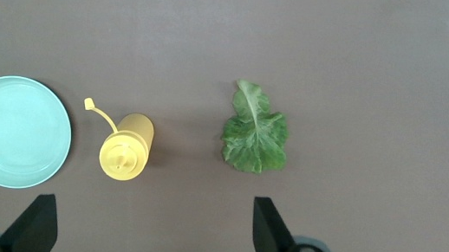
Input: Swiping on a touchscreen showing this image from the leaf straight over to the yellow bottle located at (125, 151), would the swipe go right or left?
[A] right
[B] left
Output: B
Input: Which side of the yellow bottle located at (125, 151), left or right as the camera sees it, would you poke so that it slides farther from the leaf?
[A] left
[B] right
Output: B
